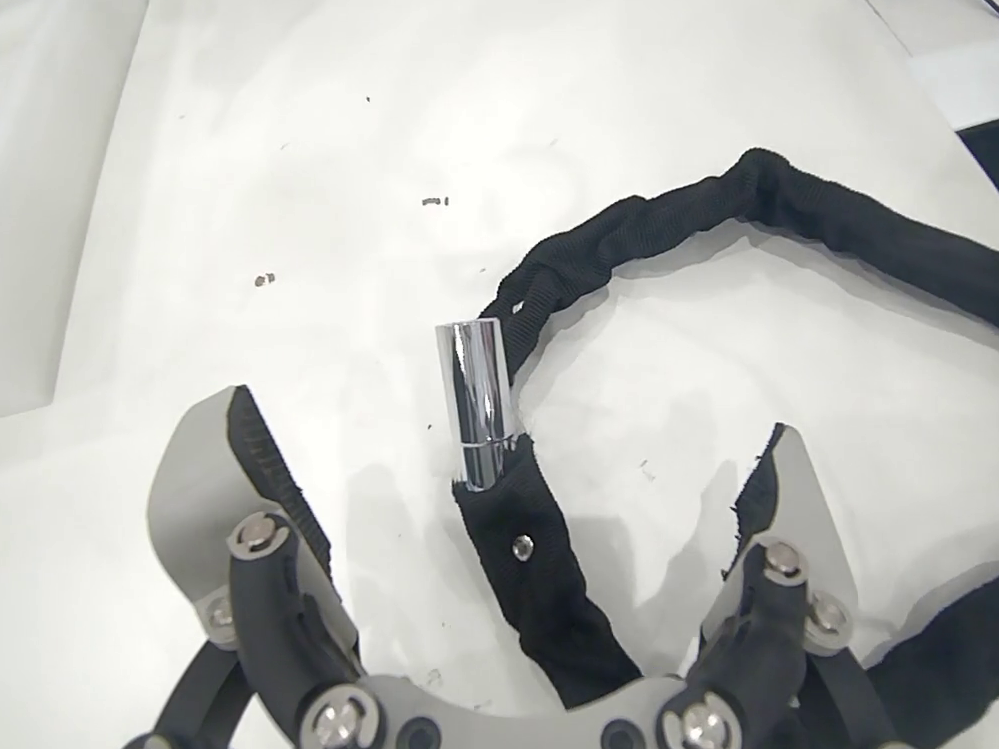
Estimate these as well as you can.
> I'd like to know the width of the chrome lock barrel at pixel (474, 400). (in meters) Tell me briefly.
roughly 0.017 m
> How long would the chrome lock barrel at pixel (474, 400) be if I held it up to a ruler? (in meters) Tell me briefly.
Somewhere around 0.043 m.
> Which lies at a shorter distance from the camera: the chrome lock barrel at pixel (474, 400) or the table at pixel (614, 69)? Answer in a sentence.
The chrome lock barrel is the nearer one.
